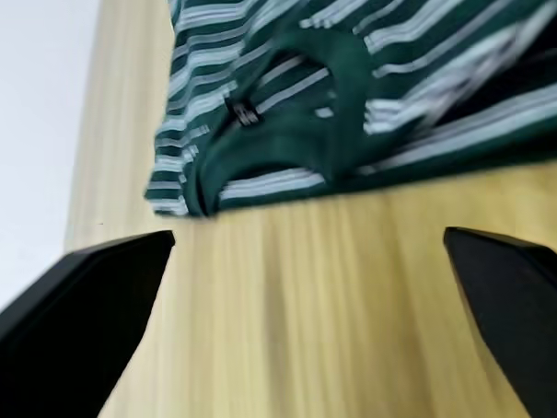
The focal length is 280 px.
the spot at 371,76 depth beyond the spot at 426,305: 2 cm.
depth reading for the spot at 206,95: 23 cm.
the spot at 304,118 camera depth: 16 cm.
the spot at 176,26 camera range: 29 cm.
